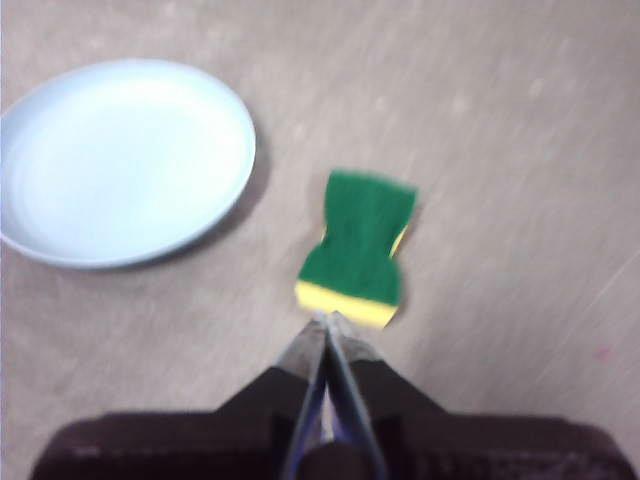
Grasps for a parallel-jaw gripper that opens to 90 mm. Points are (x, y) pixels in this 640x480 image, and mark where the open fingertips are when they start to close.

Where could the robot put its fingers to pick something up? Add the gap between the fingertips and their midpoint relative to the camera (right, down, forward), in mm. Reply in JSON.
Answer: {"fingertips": [[306, 240], [407, 263]], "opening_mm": 76, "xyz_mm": [21, 10, 331]}

